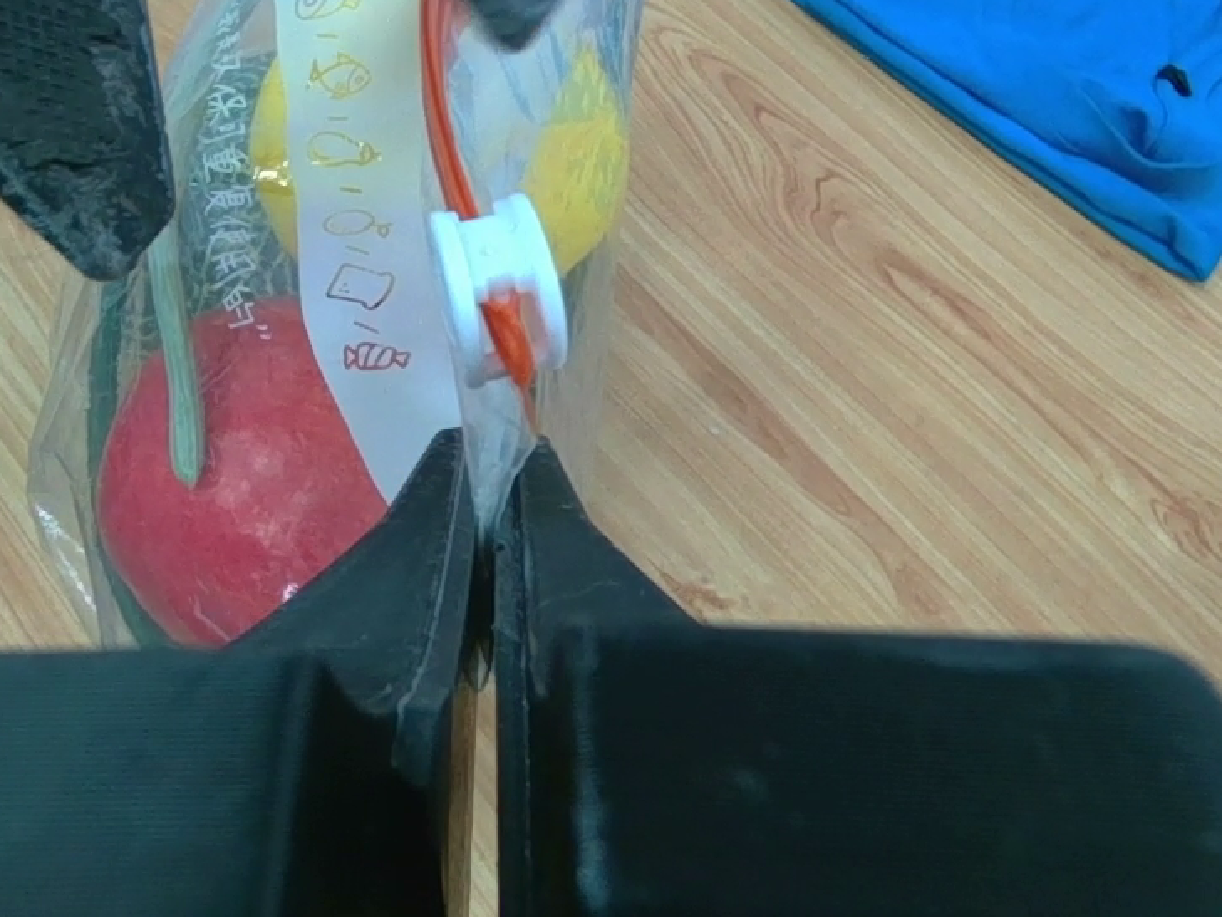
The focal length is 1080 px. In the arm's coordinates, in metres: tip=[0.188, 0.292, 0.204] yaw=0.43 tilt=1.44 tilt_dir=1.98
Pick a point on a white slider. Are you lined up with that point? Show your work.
White slider: at (493, 248)
Going straight down, the gripper lands at: (479, 463)
Gap right in the picture ≈ 0.000 m
Gap up in the picture ≈ 0.023 m
Picture right, in the arm's axes = (cos(yaw), sin(yaw)) = (cos(0.43), sin(0.43)) = (0.909, 0.417)
Picture up, in the arm's axes = (-sin(yaw), cos(yaw)) = (-0.417, 0.909)
Move = gap right × picture right + gap up × picture up = 0.000 × (0.909, 0.417) + 0.023 × (-0.417, 0.909) = (-0.010, 0.021) m
Goal = tip + move = (0.188, 0.292) + (-0.010, 0.021) = (0.178, 0.313) m
Distance to move = √((-0.010)² + 0.021²) = 0.023 m
Lined up (within 0.02 m)? 0.023 ≥ 0.02, so no
